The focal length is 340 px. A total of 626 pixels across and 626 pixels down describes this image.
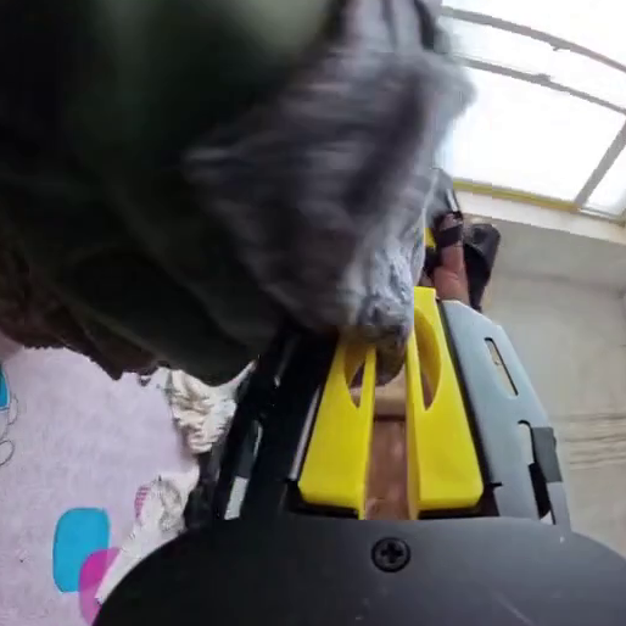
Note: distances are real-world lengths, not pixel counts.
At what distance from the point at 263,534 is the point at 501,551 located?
40 millimetres

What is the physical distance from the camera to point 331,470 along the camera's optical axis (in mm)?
68

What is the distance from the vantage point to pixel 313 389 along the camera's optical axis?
0.085 meters

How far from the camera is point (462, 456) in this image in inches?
2.59

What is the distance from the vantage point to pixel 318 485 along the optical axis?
0.217 feet

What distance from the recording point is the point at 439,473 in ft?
0.211

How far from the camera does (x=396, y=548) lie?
0.163 feet

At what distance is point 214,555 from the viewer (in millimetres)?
50

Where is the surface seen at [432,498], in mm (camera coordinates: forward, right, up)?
(60, 23, -38)

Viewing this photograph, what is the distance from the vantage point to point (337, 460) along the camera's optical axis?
7.0 cm

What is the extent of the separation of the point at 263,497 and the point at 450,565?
0.125ft

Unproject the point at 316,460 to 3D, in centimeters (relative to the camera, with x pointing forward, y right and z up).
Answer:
(7.1, 0.0, -3.2)

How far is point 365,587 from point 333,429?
36 mm

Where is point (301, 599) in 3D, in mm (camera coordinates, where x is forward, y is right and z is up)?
(43, -4, -45)

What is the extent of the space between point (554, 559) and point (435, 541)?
2.1 cm

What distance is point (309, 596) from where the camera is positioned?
0.144 feet
